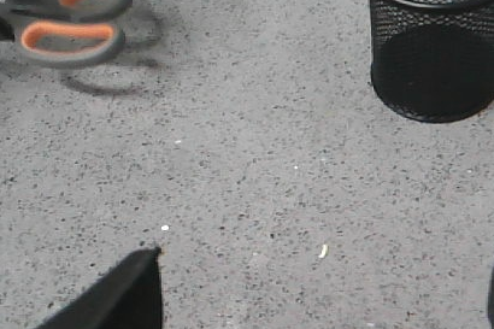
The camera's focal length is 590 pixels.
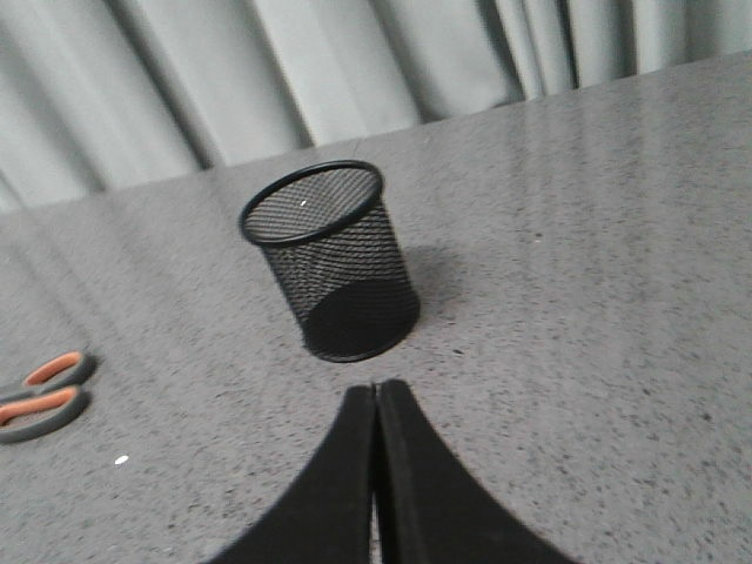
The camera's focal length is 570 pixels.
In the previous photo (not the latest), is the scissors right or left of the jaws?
Left.
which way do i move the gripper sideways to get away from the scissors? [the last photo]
Right.
